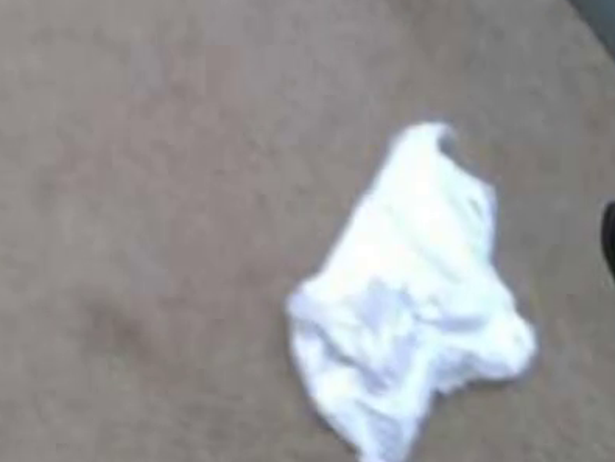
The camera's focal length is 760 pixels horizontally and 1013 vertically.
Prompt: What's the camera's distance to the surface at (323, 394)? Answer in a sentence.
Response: The distance between the camera and the surface at (323, 394) comes out to 230 mm.

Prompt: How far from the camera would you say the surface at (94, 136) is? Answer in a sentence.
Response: From the viewpoint of this photo, the surface at (94, 136) is 262 mm away.

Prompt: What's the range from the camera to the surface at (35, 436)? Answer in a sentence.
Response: The surface at (35, 436) has a depth from the camera of 193 mm.

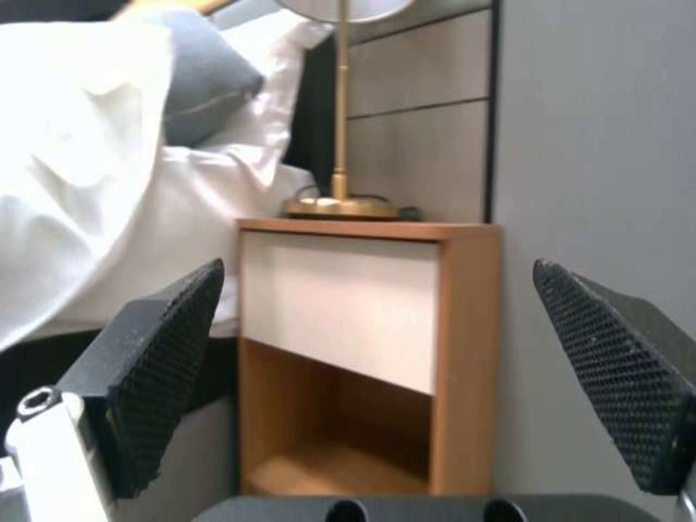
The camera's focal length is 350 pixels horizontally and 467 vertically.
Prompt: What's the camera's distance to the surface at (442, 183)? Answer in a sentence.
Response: The distance between the camera and the surface at (442, 183) comes out to 733 mm.

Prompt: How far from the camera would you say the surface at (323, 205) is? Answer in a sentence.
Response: From the viewpoint of this photo, the surface at (323, 205) is 577 mm away.

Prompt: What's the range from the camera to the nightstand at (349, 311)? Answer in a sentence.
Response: The nightstand at (349, 311) has a depth from the camera of 496 mm.

